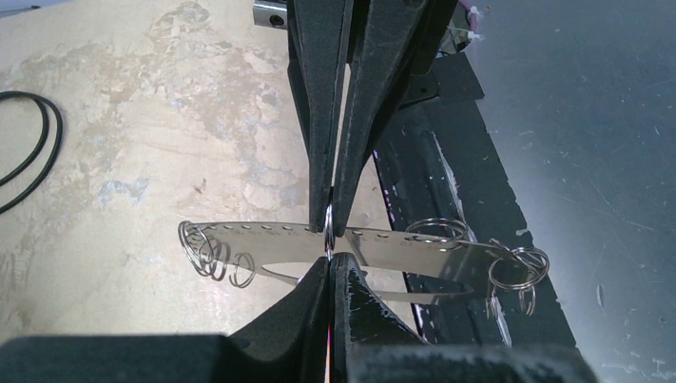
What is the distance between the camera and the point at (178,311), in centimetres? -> 36.8 centimetres.
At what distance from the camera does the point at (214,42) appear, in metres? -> 0.518 metres.
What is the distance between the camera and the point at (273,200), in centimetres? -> 40.2 centimetres.
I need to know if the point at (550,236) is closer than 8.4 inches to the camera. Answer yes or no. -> No.
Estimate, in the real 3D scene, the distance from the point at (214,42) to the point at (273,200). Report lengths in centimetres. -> 24.4 centimetres.
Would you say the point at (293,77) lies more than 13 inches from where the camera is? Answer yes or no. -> No.
